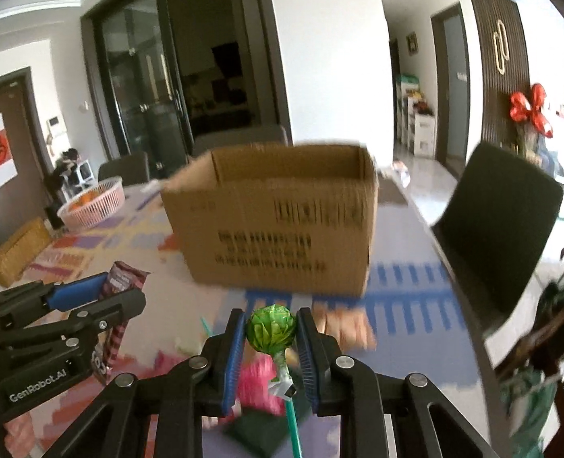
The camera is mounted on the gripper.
Input: the depth at the point at (460, 224), in inches? A rough figure will do.
Output: Around 25 inches.
Input: Looking at this photo, what's the depth of the point at (378, 96), in inches? A rough figure will do.
Output: Around 46 inches.
Input: What's the distance between the point at (246, 85) and the point at (386, 329), in inches? A rough figure will do.
Output: Around 68 inches.
Input: Which sits in front relative to the camera, the point at (246, 85) or the point at (450, 85)?
Output: The point at (246, 85).
Input: How much distance separates the camera from the point at (154, 155), in inches? A rough figure will do.
Output: Around 69 inches.
Input: How far would I have to move to get from the point at (460, 224) to the point at (378, 96) in a straight line, in inches? A rough figure will do.
Output: Around 35 inches.
Input: Check whether the point at (471, 227) lies at a greater depth than the point at (386, 329).
Output: Yes.
